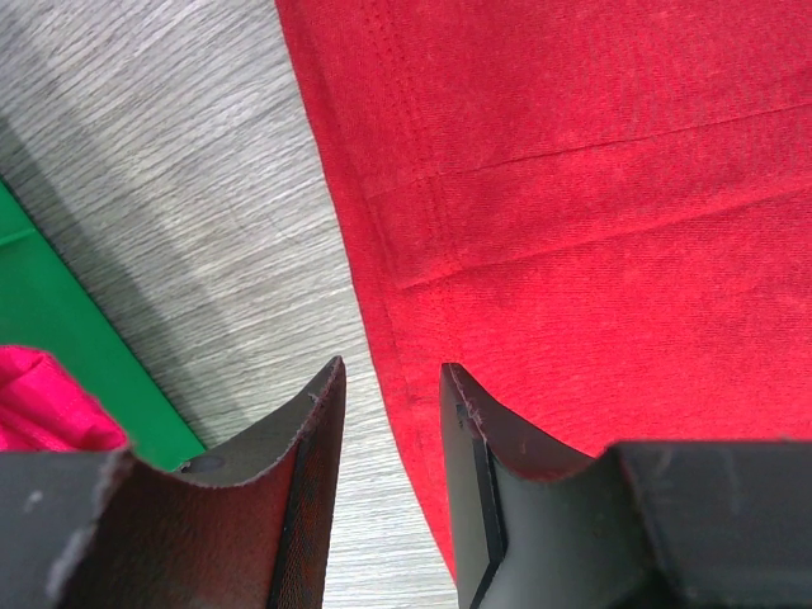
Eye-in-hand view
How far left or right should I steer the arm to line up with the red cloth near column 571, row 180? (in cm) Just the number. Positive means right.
+5.4
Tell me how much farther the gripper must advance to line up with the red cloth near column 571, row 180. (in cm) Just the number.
4.4
